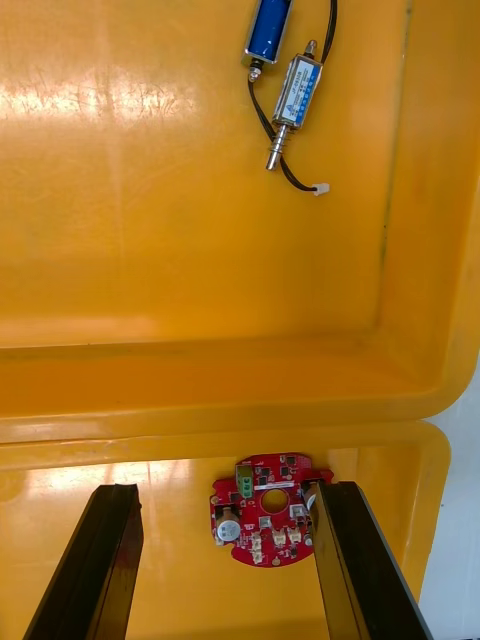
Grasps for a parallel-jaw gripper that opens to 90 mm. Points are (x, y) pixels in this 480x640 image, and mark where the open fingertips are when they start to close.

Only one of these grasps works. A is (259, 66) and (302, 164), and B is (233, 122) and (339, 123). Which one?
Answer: B

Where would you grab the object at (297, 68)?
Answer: [[246, 127], [333, 105]]

